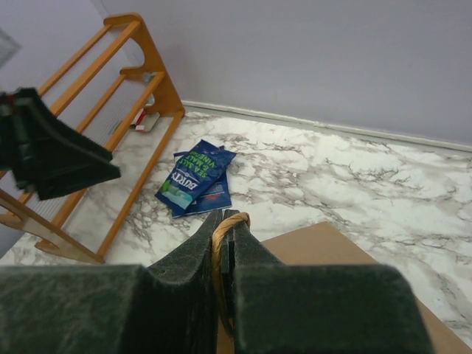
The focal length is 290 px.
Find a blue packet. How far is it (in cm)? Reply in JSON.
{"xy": [200, 167], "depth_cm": 67.4}
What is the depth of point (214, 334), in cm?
7.8
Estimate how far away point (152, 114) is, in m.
0.889
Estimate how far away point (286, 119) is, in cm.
76.7
